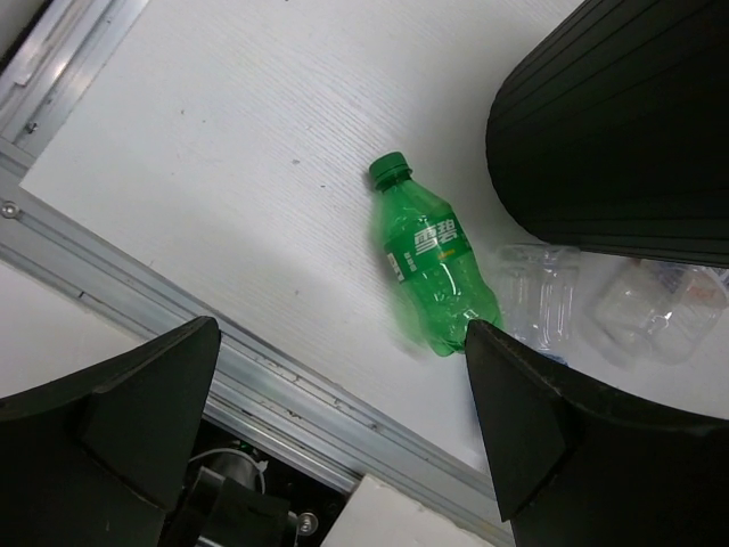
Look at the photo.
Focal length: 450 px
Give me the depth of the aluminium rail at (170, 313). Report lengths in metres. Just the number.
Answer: 0.355
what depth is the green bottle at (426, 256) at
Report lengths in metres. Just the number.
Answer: 0.320
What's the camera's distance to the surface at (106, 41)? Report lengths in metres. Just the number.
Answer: 0.327
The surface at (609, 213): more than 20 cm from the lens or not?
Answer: Yes.
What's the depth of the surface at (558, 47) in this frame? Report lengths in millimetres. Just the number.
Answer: 275
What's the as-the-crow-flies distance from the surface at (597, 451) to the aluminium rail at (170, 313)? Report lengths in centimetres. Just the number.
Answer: 34.1
